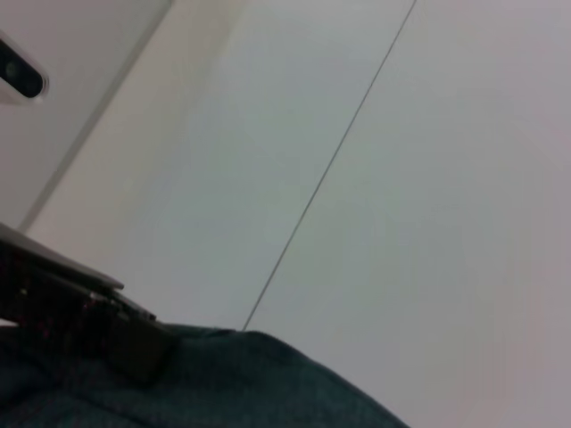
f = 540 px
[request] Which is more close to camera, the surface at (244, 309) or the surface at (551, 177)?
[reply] The surface at (551, 177).
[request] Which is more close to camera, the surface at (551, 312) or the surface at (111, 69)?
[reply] The surface at (551, 312).
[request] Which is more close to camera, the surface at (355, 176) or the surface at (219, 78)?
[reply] The surface at (355, 176).
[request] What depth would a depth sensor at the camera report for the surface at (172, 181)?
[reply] 29.4 inches.
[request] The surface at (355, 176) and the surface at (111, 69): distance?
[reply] 25.5 inches.
